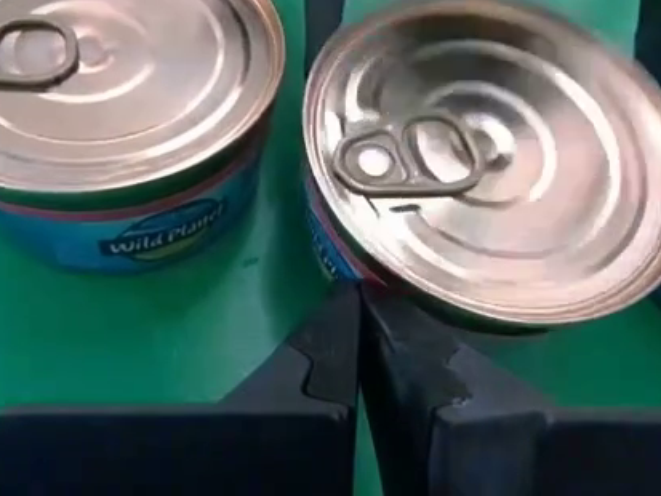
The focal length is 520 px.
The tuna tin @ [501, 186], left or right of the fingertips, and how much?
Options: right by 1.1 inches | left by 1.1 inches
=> right by 1.1 inches
